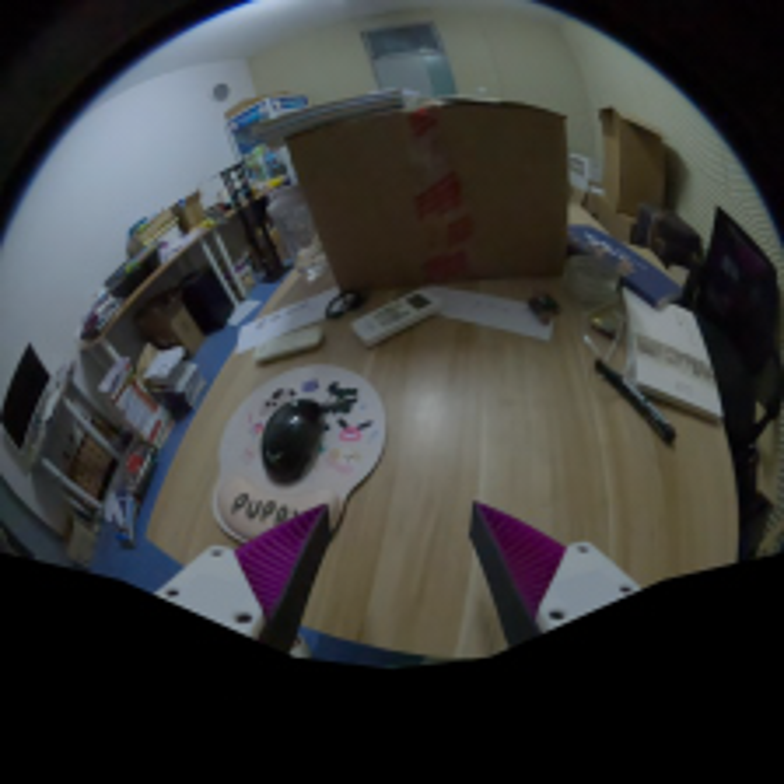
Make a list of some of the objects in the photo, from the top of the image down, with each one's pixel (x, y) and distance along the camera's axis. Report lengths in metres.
cardboard box: [446, 190]; 0.372 m
cardboard box: [596, 204]; 1.638 m
cardboard box: [190, 215]; 1.771 m
white remote control: [411, 309]; 0.443 m
white paper sheet: [306, 313]; 0.533 m
white paper sheet: [502, 313]; 0.429 m
cardboard box: [166, 323]; 1.700 m
white paper sheet: [162, 362]; 1.423 m
black marker pen: [628, 390]; 0.284 m
black computer mouse: [292, 435]; 0.314 m
white mouse pad: [246, 505]; 0.283 m

